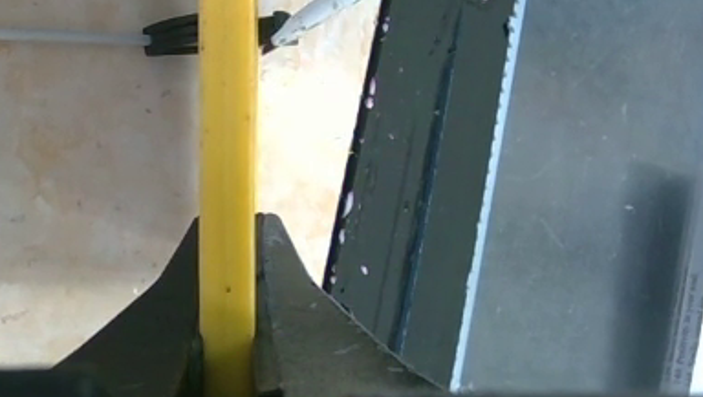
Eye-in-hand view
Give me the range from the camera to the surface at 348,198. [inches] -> ~17.5 inches
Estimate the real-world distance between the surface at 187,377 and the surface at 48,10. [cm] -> ~27.2 centimetres
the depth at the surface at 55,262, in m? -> ~0.317 metres
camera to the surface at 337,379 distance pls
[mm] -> ~77 millimetres
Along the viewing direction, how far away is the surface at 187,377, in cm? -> ~7.5 centimetres
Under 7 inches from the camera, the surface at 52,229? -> no
